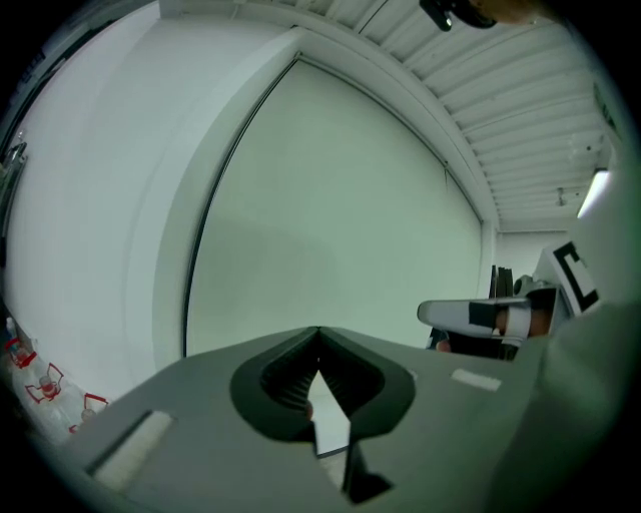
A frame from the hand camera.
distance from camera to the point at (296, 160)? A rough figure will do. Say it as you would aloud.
Fifty-seven centimetres.
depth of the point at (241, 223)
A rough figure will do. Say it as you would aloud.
Fifty centimetres.
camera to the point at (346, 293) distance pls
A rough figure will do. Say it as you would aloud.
Sixty-seven centimetres.
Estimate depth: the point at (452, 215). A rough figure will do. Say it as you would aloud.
One hundred fifteen centimetres.
